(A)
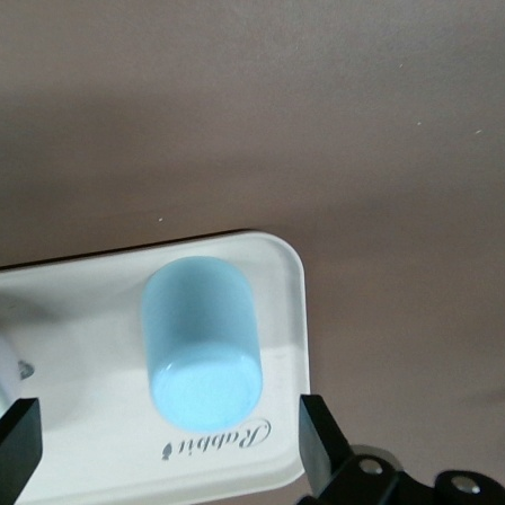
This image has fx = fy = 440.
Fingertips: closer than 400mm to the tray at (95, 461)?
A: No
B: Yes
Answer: B: Yes
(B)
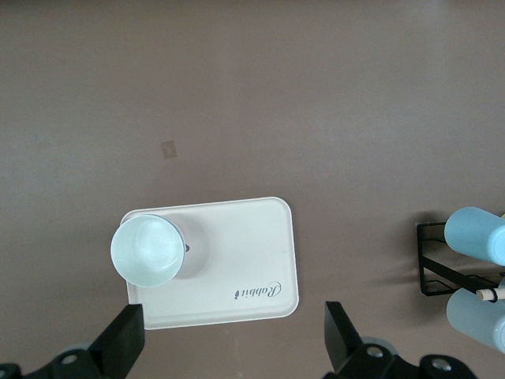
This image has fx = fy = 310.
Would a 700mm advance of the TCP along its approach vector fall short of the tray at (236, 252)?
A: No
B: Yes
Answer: A: No
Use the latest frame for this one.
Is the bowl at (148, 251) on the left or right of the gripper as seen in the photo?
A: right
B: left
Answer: B: left
